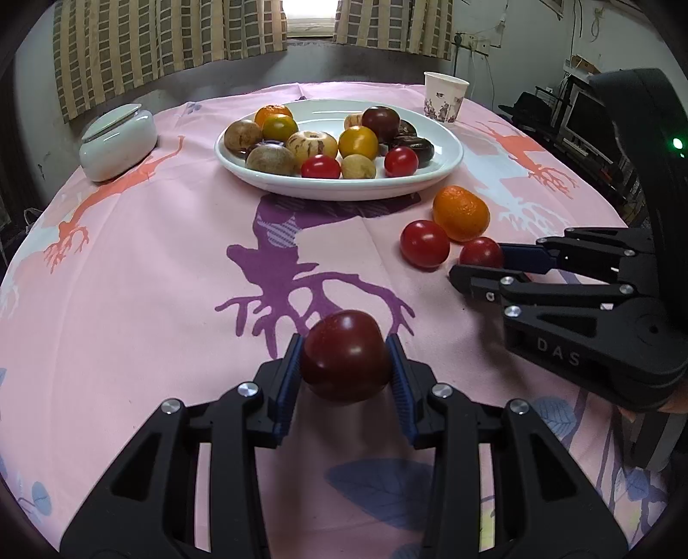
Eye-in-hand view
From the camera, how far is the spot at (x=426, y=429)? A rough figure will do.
about 6 centimetres
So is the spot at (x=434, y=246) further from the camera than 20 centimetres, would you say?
nope
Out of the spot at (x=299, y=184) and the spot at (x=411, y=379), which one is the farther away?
the spot at (x=299, y=184)
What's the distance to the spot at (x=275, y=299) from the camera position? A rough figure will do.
about 15 centimetres
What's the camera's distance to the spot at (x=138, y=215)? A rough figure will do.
about 19 centimetres
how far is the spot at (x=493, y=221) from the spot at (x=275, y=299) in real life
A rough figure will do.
about 19 centimetres
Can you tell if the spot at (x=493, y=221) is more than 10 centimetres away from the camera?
yep
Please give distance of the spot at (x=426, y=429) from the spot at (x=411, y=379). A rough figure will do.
about 2 centimetres
